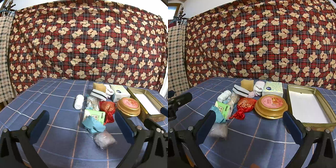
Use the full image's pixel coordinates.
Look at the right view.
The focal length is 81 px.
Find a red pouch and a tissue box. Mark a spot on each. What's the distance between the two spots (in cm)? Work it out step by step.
Red pouch: pixel (246, 103), depth ≈ 29.8 cm
Tissue box: pixel (272, 89), depth ≈ 35.6 cm
Offset in the image plane ≈ 12.9 cm
Depth offset = 35.6 - 29.8 = 5.8 cm
Total distance = √(offset in the image plane² + depth offset²) = √(12.9² + 5.8²) = 14.1 cm
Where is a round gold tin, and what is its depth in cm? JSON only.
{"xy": [271, 105], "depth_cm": 24.9}
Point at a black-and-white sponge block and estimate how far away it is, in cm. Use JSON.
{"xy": [241, 91], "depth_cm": 32.5}
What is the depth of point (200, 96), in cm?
40.1
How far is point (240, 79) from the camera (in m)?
0.63
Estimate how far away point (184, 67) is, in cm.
74.8
